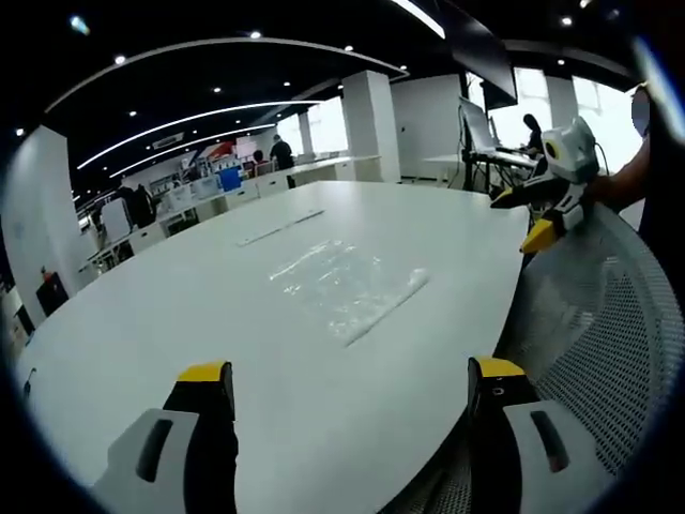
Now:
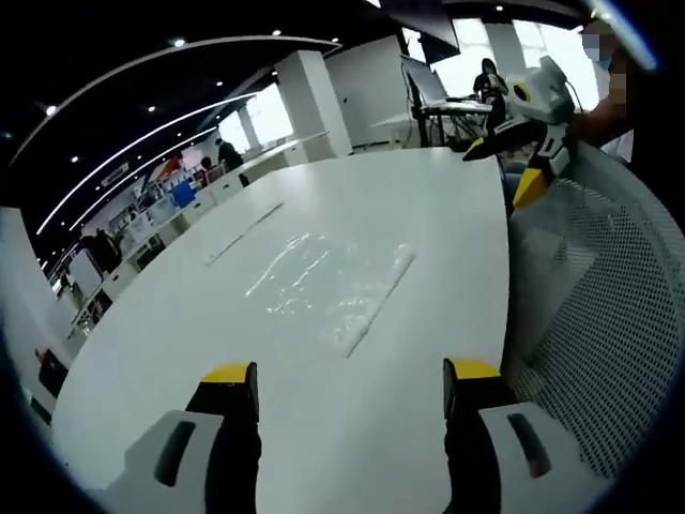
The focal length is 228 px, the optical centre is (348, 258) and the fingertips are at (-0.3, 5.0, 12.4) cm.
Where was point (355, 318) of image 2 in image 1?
[361, 318]
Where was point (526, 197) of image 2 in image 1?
[534, 243]
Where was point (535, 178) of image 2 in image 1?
[546, 228]
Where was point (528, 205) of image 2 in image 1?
[537, 251]
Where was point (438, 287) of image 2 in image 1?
[441, 310]
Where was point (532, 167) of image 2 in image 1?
[545, 218]
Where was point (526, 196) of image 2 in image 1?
[534, 242]
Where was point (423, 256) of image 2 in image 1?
[436, 283]
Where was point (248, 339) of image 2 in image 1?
[258, 320]
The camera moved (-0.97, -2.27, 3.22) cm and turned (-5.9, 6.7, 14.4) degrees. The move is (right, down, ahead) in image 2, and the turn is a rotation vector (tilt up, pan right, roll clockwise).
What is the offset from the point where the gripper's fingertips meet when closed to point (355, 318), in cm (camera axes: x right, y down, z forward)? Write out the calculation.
Same point in image 1: (361, 318)
Lens distortion: small
Without the rotation = (361, 318) rotated by (5.9, -6.7, -14.4) degrees = (346, 292)
Parallax in y = 292 - 318 = -26 px
Pixels from centre = 292 - 258 = 34 px
Depth = (focal length · move down - pixels from centre · move ahead) / parallax = (228 · (-2.27) - 34 · 3.22) / (-26) = (-517.56 - 109.48) / (-26) = -627.04 / (-26) = 24.1 cm
Right of the camera ≈ 0.8 cm
Down from the camera ≈ 6.5 cm
From the fingertips = (right, down, depth) - fingertips = (0.8, 6.5, 24.1) - (-0.3, 5.0, 12.4) = (1.1, 1.5, 11.7) cm
Would the fingertips close on that exact spot? no
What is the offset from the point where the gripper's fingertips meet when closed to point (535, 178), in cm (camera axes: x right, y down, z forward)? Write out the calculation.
Same point in image 1: (546, 228)
Lens distortion: significant, but it mostly cancels in the depth
Without the rotation = (546, 228) rotated by (5.9, -6.7, -14.4) degrees = (493, 165)
Parallax in x = 493 - 535 = -42 px
Pixels from centre = 493 - 348 = 145 px
Depth = (focal length · move right - pixels from centre · move ahead) / parallax = (228 · (-0.97) - 145 · 3.22) / (-42) = (-221.16 - 466.9) / (-42) = -688.06 / (-42) = 16.4 cm
Right of the camera ≈ 19.4 cm
Down from the camera ≈ -8.3 cm
From the fingertips = (right, down, depth) - fingertips = (19.4, -8.3, 16.4) - (-0.3, 5.0, 12.4) = (19.7, -13.3, 4.0) cm
Would the fingertips close on that exact spot? no
